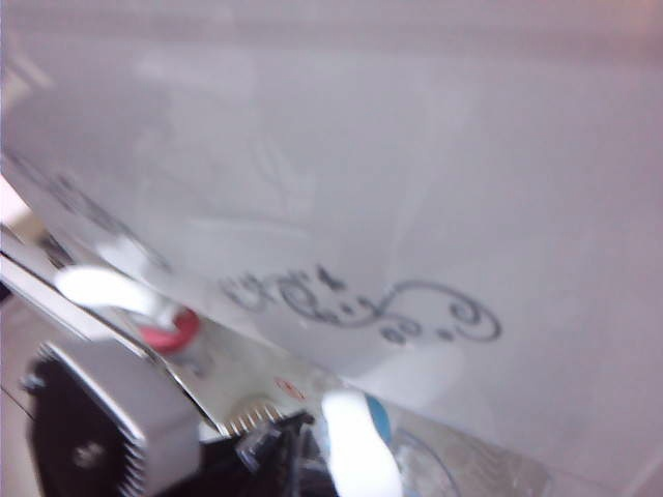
Work out how much farther the pink-red-collared tap @ (171, 329) lies from the camera than the point at (52, 28) does. Use centimeters. Return JSON.
Answer: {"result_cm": 11}
How far from the camera would you say the point at (217, 263) is in centimeters? Return JSON.
Answer: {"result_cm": 14}
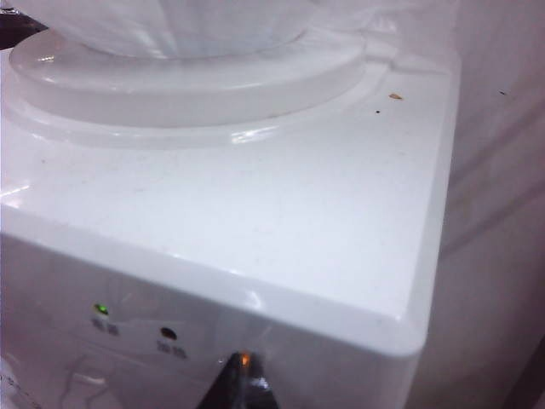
How far from the camera would you say the point at (461, 105) is in centimeters? Return JSON.
Answer: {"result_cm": 33}
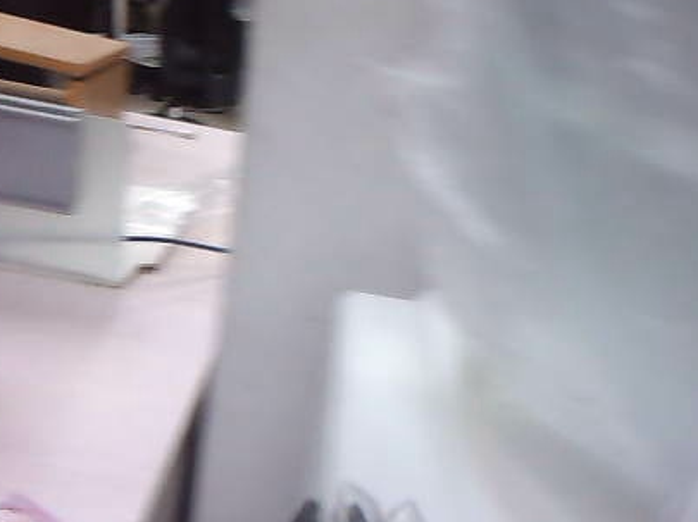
How far from the camera would you say the point at (114, 112) is in centimeters? Return JSON.
Answer: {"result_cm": 118}
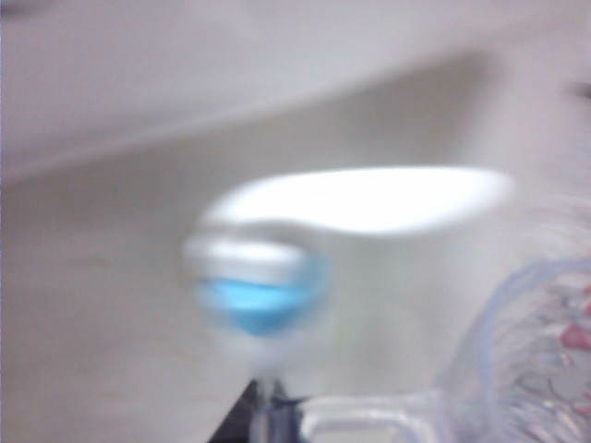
How far from the camera would you say the point at (109, 402) is in centimeters? Return JSON.
Answer: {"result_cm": 15}
